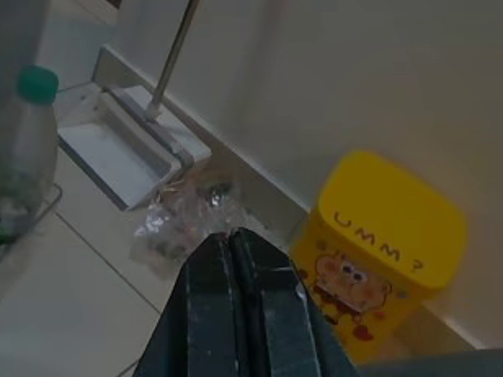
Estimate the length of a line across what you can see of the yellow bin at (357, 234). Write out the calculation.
Actual size ≈ 18.5 cm
Edges: (320, 196), (421, 301)
Size in pixels = √((421 − 320)² + (301 − 196)²) = 146 px
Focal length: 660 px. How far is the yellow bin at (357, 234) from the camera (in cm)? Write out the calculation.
Distance from the camera = focal length × actual size ÷ size in pixels = 660 × 18.5 ÷ 146 = 83.6 cm
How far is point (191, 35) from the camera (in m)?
1.016
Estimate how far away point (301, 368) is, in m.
0.073
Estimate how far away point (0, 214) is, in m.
0.448
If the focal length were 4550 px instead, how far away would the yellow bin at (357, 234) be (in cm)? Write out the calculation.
Distance from the camera = focal length × actual size ÷ size in pixels = 4550 × 18.5 ÷ 146 = 576.5 cm
